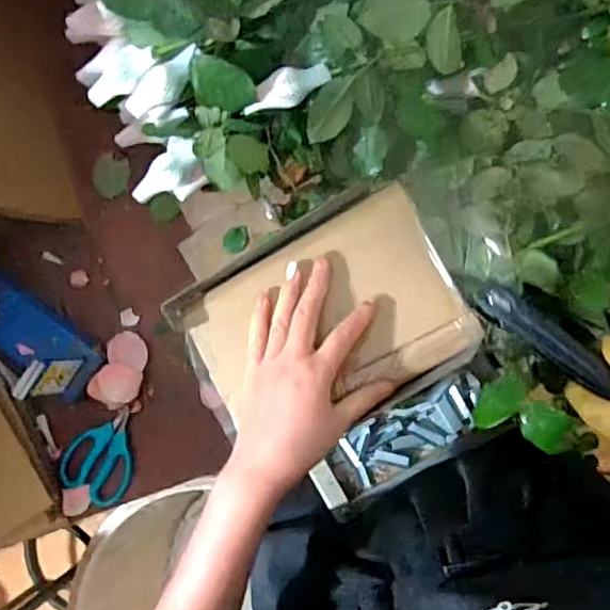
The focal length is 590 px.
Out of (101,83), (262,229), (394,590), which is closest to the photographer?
(394,590)

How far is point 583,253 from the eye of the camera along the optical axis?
481mm

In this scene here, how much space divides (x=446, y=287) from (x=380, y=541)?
0.670ft

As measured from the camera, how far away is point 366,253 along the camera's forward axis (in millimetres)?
492

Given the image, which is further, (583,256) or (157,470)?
(157,470)

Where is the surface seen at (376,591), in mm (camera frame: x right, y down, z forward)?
(51, 202, 414)

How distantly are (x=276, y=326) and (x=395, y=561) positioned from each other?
196 millimetres

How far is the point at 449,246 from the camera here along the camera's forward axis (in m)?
0.49

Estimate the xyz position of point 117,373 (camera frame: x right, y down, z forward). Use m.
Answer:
(-0.204, 0.075, 0.654)

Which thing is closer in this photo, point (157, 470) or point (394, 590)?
point (394, 590)

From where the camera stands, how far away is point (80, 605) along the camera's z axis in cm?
112.8

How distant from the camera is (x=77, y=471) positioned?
0.67 m

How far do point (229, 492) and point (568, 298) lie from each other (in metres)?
0.30

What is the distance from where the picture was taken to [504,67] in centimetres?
54.3

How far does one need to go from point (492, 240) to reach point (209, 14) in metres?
0.31

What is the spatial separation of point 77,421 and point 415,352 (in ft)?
1.30

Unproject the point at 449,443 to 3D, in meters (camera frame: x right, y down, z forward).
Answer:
(0.150, 0.144, 0.611)

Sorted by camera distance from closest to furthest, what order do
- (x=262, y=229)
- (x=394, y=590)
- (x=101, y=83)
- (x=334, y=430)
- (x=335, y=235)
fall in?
(x=394, y=590), (x=334, y=430), (x=335, y=235), (x=101, y=83), (x=262, y=229)

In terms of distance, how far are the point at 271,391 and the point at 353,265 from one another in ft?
0.42

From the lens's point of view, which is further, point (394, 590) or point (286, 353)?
point (286, 353)

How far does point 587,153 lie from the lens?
47.1 cm

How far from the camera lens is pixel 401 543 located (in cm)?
43.2

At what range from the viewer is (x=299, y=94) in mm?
543
